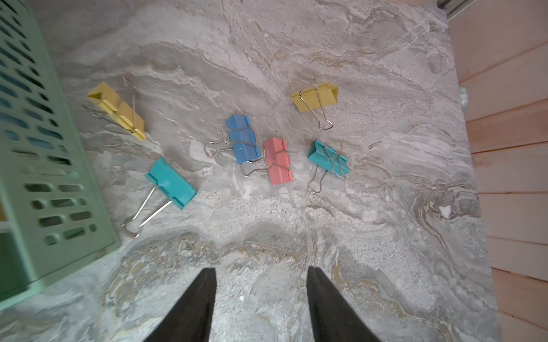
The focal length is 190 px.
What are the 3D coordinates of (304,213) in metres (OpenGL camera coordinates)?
(0.053, -0.053, -0.245)

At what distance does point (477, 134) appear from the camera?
332 mm

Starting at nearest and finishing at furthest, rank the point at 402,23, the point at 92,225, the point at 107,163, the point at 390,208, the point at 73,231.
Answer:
the point at 73,231 → the point at 92,225 → the point at 107,163 → the point at 390,208 → the point at 402,23

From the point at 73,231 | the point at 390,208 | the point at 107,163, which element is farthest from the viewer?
the point at 390,208

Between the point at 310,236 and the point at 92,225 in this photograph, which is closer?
the point at 92,225

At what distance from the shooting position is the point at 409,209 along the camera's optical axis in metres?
0.278

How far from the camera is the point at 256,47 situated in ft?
0.843

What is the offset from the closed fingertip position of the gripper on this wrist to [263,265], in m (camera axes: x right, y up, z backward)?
(0.000, -0.056, -0.132)

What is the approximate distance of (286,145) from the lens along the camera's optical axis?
251 mm

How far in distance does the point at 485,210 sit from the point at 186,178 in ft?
1.535

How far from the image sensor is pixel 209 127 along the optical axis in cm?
23.2

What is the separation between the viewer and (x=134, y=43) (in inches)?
8.84

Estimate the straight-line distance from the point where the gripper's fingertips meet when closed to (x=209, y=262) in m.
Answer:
0.143

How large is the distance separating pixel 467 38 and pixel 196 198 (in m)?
0.511

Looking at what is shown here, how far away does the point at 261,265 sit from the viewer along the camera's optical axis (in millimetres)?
227

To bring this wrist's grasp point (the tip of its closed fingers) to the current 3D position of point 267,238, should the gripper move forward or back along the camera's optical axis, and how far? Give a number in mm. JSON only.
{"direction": "forward", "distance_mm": 137}

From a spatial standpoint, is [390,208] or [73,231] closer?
[73,231]

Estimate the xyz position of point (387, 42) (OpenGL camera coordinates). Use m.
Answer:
(0.200, 0.189, -0.306)

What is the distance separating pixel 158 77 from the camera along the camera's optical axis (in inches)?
8.90

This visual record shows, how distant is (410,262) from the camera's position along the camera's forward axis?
0.881 feet

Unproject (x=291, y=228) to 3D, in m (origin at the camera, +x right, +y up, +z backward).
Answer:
(0.035, -0.070, -0.239)

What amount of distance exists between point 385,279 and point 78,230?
342mm

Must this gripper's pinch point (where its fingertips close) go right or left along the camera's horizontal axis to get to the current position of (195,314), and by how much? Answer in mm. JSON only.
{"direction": "left", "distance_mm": 23}

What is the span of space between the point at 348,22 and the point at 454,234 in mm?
342

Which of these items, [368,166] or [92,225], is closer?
[92,225]

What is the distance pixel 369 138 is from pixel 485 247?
249 mm

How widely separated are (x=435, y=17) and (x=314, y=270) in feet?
1.558
